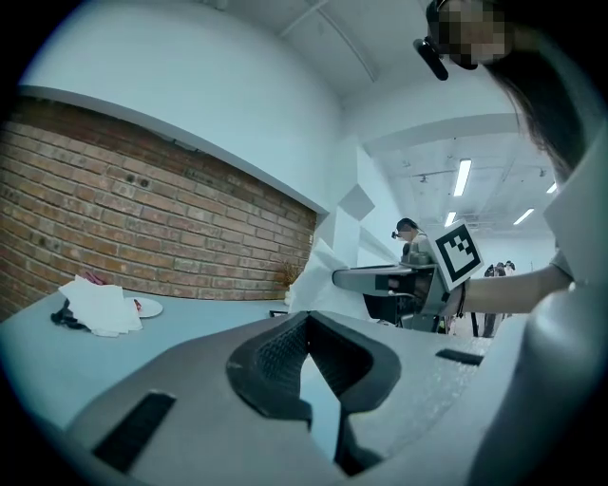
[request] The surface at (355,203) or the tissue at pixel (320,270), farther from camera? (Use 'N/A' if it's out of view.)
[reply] the surface at (355,203)
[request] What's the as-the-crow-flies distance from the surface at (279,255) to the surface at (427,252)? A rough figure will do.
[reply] 83 centimeters
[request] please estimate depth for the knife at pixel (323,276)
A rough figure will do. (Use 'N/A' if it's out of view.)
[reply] N/A
